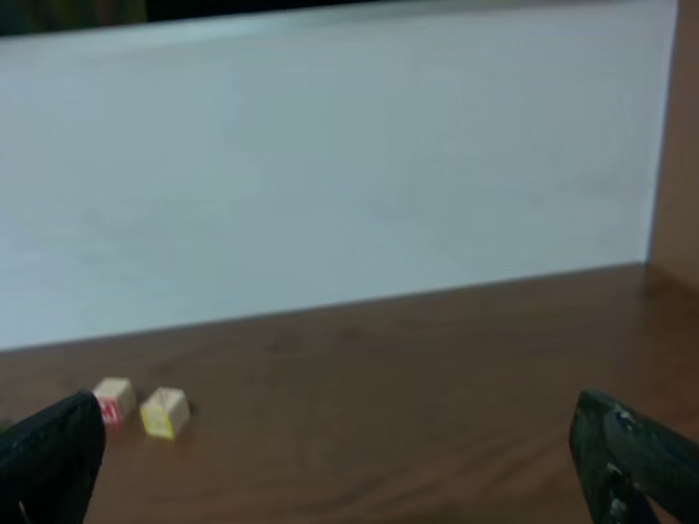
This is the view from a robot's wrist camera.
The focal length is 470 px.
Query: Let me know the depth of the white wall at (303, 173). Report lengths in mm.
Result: 589
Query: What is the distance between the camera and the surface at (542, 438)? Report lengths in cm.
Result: 39.8
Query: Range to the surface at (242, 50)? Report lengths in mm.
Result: 530
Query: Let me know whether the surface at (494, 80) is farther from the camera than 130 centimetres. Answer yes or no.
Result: no
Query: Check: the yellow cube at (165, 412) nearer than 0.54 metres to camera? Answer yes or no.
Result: yes
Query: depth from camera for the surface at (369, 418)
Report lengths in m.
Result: 0.437
